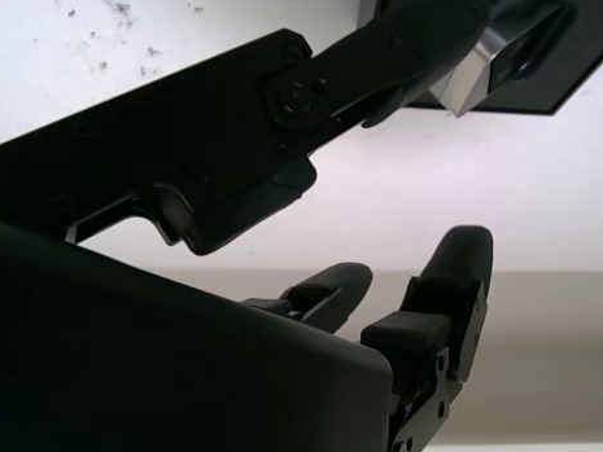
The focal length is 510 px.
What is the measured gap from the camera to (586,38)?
16.9 cm

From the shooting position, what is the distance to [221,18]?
0.235m

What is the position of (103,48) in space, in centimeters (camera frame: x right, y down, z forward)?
(-9.7, -8.7, 25.9)

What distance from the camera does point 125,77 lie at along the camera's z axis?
0.280 m

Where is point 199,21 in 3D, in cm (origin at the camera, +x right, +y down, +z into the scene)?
(-4.6, -9.4, 23.7)

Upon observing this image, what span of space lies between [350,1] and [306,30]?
28mm

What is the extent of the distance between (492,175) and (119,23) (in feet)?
0.926

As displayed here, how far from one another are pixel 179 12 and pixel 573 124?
244 millimetres

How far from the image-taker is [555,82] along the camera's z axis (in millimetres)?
194

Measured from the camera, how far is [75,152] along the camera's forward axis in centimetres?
7.6

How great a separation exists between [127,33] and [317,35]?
89mm

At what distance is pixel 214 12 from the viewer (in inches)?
9.10

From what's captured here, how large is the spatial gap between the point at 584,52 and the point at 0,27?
255 millimetres

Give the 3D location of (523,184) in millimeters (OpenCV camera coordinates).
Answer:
(184, -35, 407)

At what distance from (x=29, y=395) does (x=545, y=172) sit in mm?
400

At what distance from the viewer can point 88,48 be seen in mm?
260

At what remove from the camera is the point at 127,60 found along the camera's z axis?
0.875 ft

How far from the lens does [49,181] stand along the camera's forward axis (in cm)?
7.4
